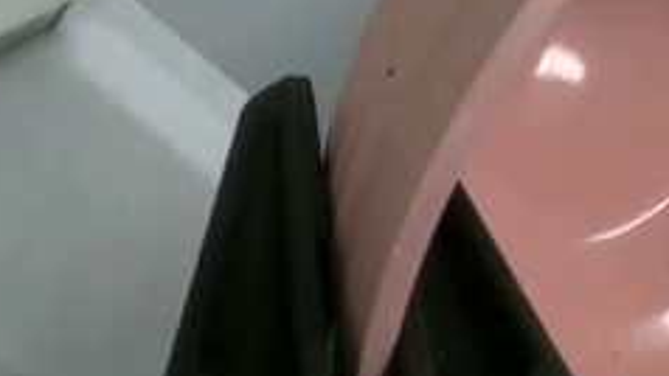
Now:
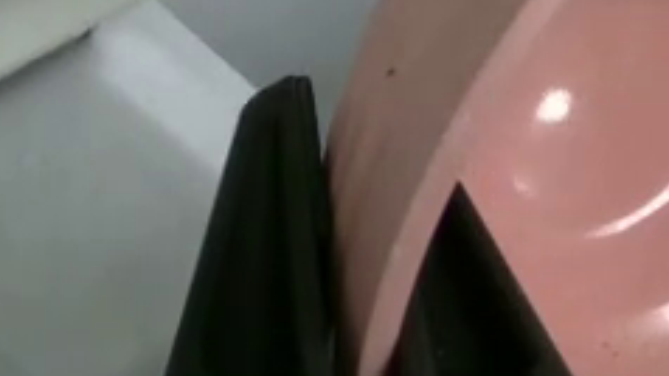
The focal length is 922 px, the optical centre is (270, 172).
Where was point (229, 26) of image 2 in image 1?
[187, 6]
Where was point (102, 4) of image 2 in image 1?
out of view
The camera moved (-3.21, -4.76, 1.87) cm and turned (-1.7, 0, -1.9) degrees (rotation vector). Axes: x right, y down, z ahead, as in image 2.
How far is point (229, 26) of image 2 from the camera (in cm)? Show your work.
Match in image 1: (187, 6)
Lens distortion: small
Corrected for the turn = (187, 6) rotated by (1.7, 0, 1.9) degrees = (193, -25)
Parallax in y = -25 − 26 = -51 px
Pixels from centre = -25 − 172 = -197 px
Depth = (focal length × move down − pixels from centre × move ahead) ÷ parallax = (922 × (-4.76) − (-197) × 1.87) ÷ (-51) = (-4388.72 − (-368.39)) ÷ (-51) = -4020.33 ÷ (-51) = 78.8 cm
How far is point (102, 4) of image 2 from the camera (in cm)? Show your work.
Match in image 1: out of view, so can't triangulate
Estimated depth ≈ 75.9 cm
